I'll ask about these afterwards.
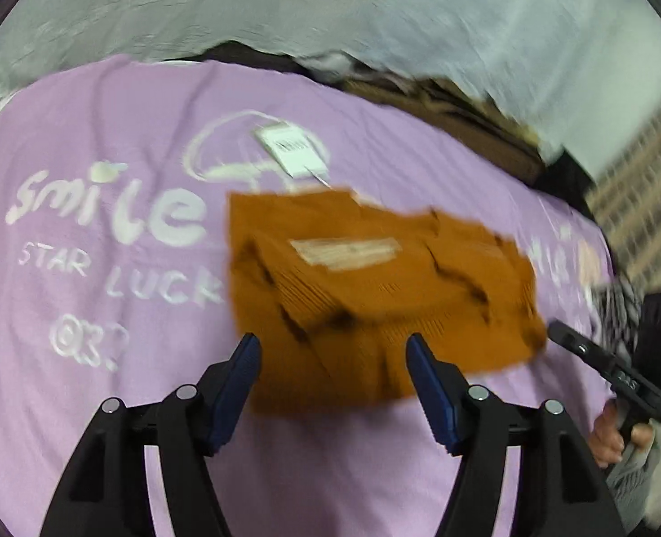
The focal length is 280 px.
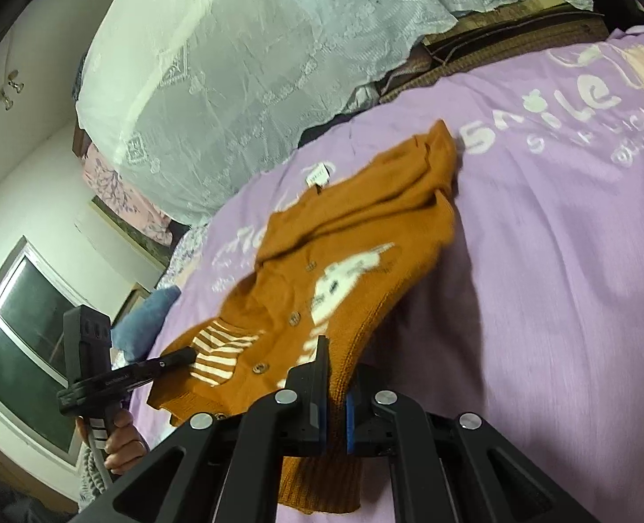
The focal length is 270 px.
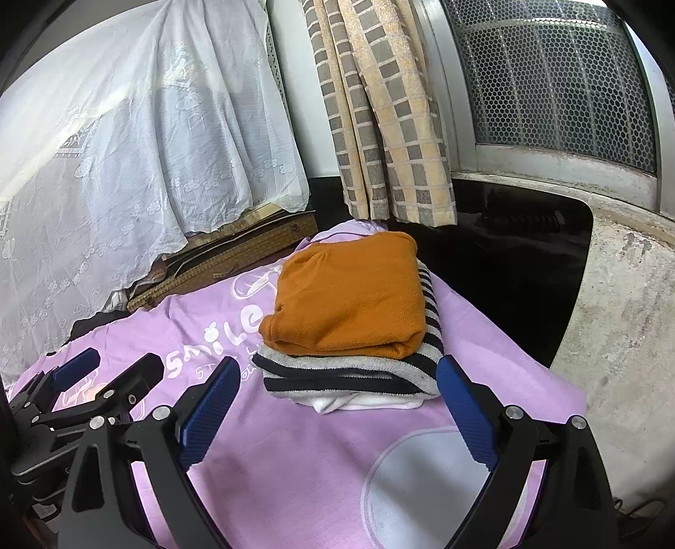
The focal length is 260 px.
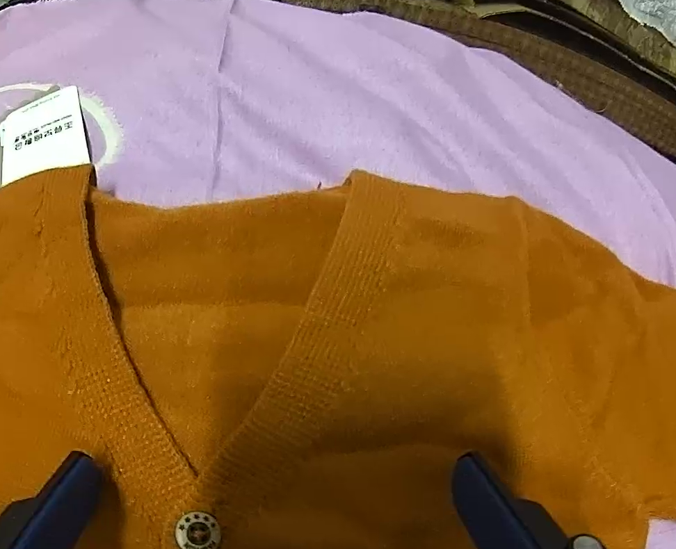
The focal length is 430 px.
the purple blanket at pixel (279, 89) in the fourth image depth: 20.1 centimetres.
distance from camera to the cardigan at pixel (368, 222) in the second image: 27.6 centimetres.
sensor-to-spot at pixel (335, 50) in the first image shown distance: 42.1 centimetres.
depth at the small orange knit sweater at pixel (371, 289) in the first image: 17.5 centimetres.
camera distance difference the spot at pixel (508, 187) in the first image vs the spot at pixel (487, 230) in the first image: 8.7 centimetres.
